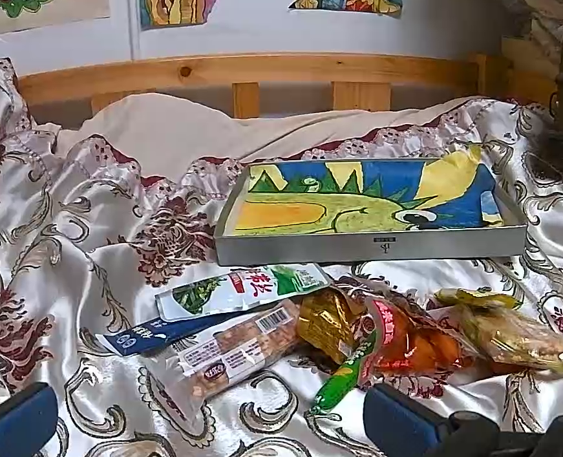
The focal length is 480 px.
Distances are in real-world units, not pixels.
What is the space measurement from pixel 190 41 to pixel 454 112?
50.6 cm

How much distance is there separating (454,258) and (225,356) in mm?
286

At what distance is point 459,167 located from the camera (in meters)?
0.683

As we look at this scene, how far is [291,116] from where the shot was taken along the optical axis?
83.5 cm

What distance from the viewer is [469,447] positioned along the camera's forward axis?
79 millimetres

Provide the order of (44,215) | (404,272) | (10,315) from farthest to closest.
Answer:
(44,215) > (404,272) > (10,315)

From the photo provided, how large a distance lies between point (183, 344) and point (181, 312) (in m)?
0.034

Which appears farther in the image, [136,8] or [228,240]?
[136,8]

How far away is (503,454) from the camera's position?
0.266 ft

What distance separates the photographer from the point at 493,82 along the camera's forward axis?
90.2cm

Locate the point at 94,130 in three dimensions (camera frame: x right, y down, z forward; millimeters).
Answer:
(-302, -166, 735)

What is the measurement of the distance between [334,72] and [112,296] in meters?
0.629

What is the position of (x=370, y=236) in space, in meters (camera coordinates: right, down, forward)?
(0.093, 0.007, 0.497)

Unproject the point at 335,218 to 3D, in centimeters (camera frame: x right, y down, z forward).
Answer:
(7.0, -1.3, 61.2)

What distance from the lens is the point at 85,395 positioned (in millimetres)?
308

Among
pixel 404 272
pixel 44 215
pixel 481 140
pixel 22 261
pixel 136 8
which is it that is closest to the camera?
pixel 22 261

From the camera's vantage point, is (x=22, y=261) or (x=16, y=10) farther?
(x=16, y=10)

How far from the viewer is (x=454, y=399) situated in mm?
320

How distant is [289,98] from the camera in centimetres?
88.1

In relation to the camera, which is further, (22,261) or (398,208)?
(398,208)

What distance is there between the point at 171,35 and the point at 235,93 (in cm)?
17.2

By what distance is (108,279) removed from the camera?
42.9 cm

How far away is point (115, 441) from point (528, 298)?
404mm
